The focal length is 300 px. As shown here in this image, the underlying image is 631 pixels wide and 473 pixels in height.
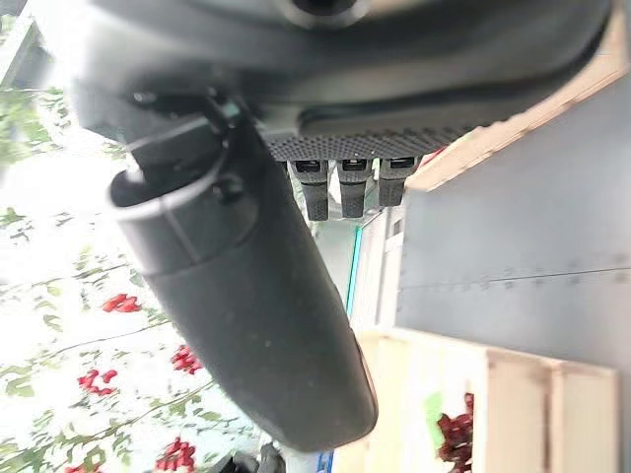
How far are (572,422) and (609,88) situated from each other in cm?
34.2

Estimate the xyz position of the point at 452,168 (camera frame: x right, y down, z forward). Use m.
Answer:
(0.258, -0.134, 0.567)

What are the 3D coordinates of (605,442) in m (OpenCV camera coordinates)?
(0.241, 0.168, 0.244)

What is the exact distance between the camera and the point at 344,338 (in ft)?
0.261

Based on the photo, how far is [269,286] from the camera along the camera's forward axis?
0.202 ft

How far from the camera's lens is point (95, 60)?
0.144ft

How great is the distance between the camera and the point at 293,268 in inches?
2.54

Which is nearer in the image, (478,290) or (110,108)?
(110,108)

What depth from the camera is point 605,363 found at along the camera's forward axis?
28.0 cm

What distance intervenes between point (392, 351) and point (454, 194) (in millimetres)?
335

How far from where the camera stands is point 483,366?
25.4 cm

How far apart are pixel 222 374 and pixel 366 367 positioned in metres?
0.046

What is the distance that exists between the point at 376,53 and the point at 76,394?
4.203 feet

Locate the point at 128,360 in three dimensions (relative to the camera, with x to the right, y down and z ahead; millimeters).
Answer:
(-613, 400, 1011)

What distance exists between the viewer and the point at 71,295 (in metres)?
1.048

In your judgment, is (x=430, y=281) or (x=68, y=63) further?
(x=430, y=281)

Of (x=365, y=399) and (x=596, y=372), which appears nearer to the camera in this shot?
(x=365, y=399)

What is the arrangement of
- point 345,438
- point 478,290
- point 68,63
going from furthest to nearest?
1. point 478,290
2. point 345,438
3. point 68,63

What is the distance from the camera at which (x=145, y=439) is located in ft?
3.099

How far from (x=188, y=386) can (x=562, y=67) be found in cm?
118.4

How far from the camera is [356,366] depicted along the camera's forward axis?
86 mm

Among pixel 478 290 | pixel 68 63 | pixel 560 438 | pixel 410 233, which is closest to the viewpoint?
pixel 68 63

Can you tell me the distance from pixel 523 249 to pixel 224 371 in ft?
1.481
